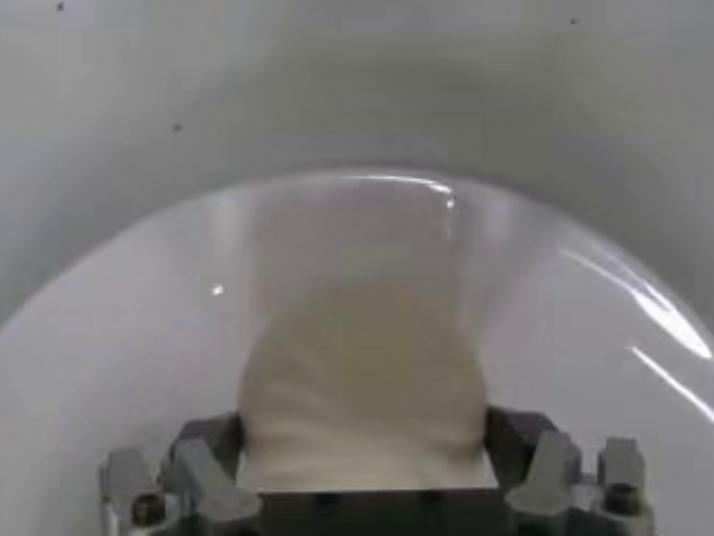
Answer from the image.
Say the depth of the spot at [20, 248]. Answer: 258 mm
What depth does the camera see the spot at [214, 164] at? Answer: 266 mm
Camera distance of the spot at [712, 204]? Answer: 281 mm
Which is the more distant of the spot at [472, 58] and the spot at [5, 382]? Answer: the spot at [472, 58]
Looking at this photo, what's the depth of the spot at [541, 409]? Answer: 265 mm
